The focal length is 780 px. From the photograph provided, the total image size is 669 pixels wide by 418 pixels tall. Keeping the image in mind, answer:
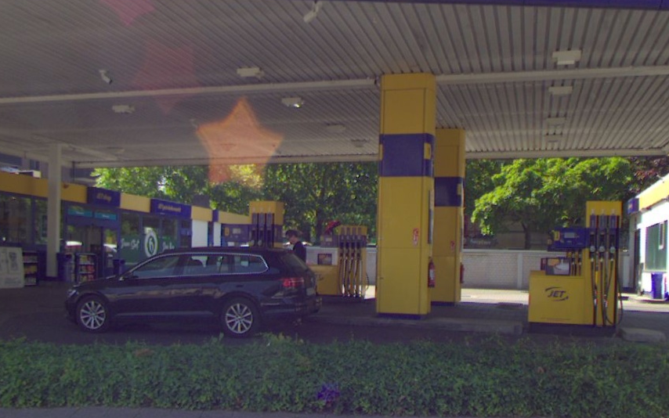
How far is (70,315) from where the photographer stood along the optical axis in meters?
13.4

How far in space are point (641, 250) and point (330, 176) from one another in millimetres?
21554

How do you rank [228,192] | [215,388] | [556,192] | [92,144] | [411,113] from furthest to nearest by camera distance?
[228,192]
[556,192]
[92,144]
[411,113]
[215,388]

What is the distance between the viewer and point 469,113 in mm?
19831

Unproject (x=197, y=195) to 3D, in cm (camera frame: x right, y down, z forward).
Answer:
(-758, -71, 4250)

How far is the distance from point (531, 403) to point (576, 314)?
6.83 m

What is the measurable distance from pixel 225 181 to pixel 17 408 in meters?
38.9

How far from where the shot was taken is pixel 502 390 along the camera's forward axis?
25.6 feet

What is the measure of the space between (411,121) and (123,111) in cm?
745

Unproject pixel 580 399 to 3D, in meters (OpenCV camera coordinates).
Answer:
(2.41, 1.82, 7.80)

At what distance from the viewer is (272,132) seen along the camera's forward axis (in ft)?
75.3

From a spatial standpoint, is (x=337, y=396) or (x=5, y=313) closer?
(x=337, y=396)

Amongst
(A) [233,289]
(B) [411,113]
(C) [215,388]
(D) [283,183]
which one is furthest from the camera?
(D) [283,183]

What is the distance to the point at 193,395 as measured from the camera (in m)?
7.46

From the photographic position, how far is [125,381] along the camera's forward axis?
7495 mm

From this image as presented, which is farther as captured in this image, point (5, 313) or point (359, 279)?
point (359, 279)

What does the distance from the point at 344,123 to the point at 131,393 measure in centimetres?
1450

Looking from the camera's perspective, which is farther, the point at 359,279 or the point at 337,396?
the point at 359,279

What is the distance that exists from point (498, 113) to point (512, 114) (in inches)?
24.8

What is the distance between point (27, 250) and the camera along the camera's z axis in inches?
943

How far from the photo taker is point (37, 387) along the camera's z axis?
24.1 ft

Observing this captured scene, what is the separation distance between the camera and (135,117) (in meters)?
20.4

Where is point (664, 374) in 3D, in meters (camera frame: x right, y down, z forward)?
(3.34, 1.63, 8.11)
